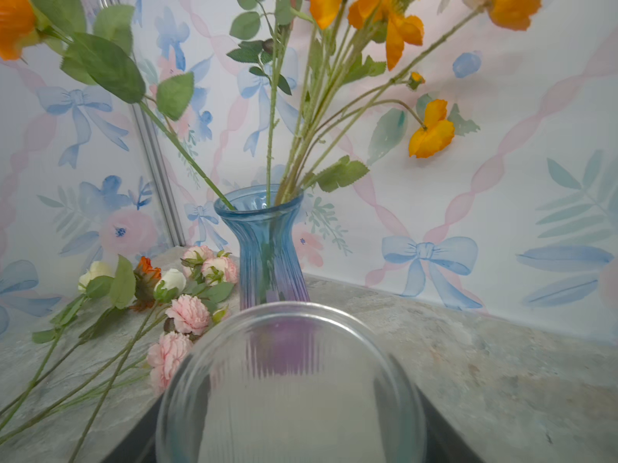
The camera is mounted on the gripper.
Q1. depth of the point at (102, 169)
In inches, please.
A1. It's 24.3 inches away.

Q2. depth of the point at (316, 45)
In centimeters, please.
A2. 23.7 centimeters from the camera.

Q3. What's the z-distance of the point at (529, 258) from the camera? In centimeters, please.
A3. Roughly 38.8 centimeters.

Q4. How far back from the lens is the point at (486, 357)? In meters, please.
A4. Somewhere near 0.350 meters.

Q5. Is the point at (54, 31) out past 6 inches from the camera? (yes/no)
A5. Yes

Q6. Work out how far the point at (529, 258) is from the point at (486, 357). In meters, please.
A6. My estimate is 0.148 meters.

